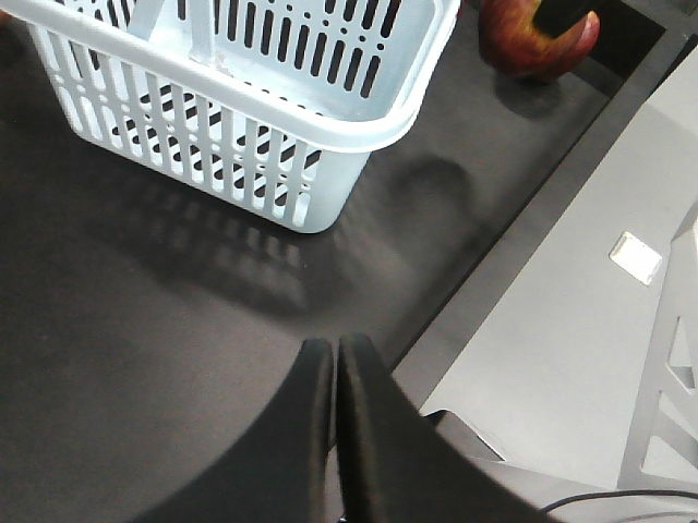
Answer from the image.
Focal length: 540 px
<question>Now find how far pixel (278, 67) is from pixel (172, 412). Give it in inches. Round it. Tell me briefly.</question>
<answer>Between pixel (172, 412) and pixel (278, 67), the distance is 12 inches.</answer>
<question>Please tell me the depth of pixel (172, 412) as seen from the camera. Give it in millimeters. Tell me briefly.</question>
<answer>In camera coordinates, pixel (172, 412) has a depth of 333 millimeters.</answer>
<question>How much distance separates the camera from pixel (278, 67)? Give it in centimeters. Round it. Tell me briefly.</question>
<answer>The camera sees pixel (278, 67) at a depth of 49 centimeters.</answer>
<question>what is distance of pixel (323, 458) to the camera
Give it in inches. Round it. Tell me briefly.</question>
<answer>Pixel (323, 458) appears at a camera distance of 3 inches.</answer>
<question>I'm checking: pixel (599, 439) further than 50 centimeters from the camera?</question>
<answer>Yes.</answer>
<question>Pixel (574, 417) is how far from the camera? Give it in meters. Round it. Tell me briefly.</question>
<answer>The distance between the lens and pixel (574, 417) is 1.17 meters.</answer>
